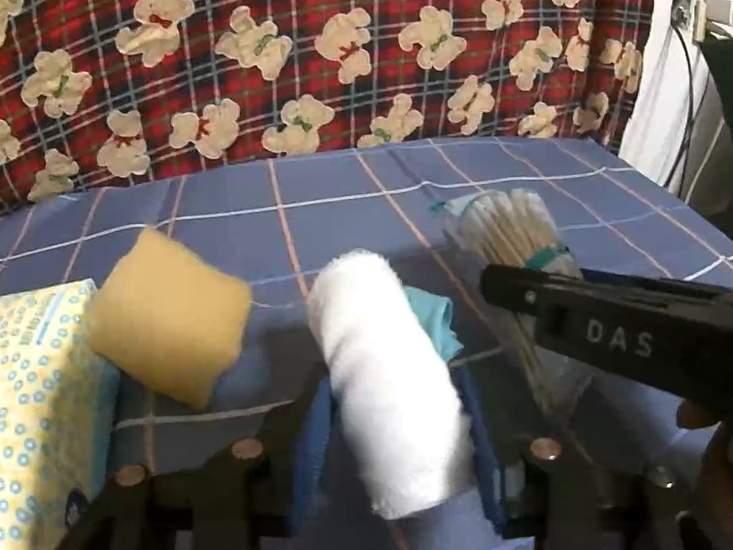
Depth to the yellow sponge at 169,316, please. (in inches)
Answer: 5.5in
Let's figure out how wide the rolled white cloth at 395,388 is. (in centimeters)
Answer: 3.1cm
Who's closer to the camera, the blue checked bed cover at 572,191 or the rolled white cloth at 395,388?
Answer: The rolled white cloth
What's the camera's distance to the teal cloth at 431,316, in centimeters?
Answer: 12.8cm
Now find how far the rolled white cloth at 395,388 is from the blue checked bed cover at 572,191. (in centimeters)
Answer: 34.2cm
